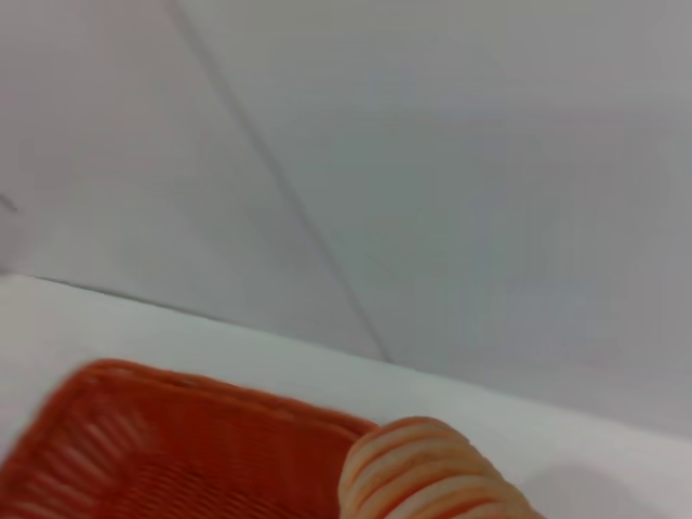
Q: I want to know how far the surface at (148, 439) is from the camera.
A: The camera is 51.5 cm from the surface at (148, 439).
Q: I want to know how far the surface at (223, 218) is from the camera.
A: The camera is 43.8 cm from the surface at (223, 218).
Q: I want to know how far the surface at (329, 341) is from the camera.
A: The camera is 53.3 cm from the surface at (329, 341).
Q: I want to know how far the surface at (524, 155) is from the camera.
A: The camera is 26.1 cm from the surface at (524, 155).
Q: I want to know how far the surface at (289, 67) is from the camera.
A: The camera is 28.2 cm from the surface at (289, 67).
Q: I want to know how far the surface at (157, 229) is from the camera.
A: The camera is 51.6 cm from the surface at (157, 229).
